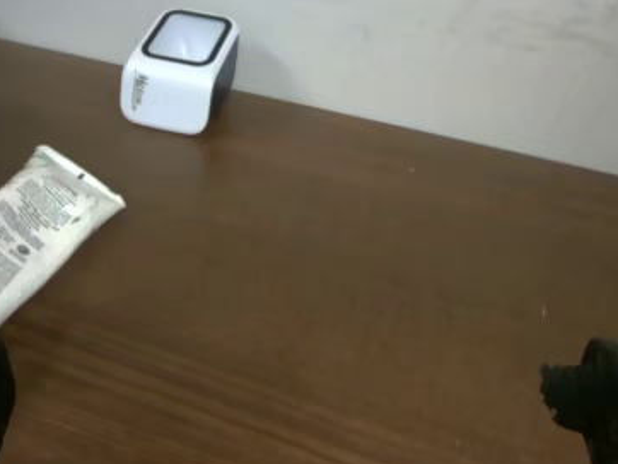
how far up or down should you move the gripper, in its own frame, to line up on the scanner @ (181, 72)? It's 6.4 centimeters down.
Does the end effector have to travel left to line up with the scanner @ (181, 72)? Yes
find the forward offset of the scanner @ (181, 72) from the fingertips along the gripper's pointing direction Around 43.3 centimeters forward.
